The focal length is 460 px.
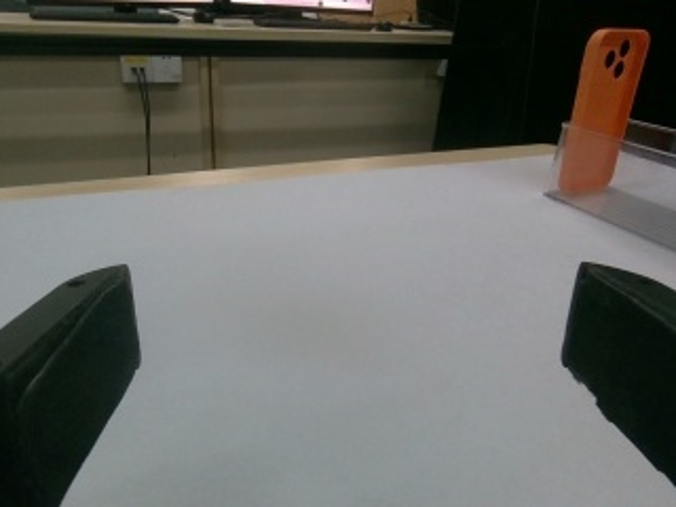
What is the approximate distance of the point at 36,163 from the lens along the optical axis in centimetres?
128.6

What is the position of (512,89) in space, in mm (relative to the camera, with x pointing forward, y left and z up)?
(1457, -536, 507)

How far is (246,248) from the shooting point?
0.34 meters

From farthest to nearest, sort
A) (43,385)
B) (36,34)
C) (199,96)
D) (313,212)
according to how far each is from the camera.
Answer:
(199,96) > (36,34) > (313,212) > (43,385)

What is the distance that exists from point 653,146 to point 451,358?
36.0cm

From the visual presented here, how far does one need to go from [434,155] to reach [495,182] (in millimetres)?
159

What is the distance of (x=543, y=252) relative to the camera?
1.232 ft

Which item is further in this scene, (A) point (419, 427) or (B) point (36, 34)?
(B) point (36, 34)

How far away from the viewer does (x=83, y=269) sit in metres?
0.30

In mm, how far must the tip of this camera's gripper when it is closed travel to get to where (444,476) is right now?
119

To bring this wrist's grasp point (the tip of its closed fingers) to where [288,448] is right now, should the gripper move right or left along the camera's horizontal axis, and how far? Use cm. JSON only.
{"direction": "left", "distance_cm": 2.2}

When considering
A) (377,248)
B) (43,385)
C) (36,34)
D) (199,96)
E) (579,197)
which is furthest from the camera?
(199,96)

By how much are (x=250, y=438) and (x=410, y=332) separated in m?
0.11

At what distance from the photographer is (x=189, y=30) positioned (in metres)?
1.29

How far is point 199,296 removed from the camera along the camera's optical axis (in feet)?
0.92

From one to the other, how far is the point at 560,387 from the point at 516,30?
55.79 inches

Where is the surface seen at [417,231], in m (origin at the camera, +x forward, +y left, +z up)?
(0.390, -0.065, 0.018)

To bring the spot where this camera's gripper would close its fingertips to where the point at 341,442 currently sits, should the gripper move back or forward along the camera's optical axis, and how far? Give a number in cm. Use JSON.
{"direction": "forward", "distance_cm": 8.4}

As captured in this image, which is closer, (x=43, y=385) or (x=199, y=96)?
(x=43, y=385)

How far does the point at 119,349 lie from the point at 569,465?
0.643 ft

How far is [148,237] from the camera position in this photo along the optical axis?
342 mm

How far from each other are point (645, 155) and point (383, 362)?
304mm

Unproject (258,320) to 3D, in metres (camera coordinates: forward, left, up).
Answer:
(0.267, 0.047, -0.039)

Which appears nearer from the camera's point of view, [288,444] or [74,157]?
[288,444]

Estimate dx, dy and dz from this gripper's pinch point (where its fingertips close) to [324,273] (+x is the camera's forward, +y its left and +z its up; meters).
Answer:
(0.203, 0.011, -0.006)

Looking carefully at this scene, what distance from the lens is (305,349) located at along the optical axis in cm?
24.8

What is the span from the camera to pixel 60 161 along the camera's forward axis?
1.31 meters
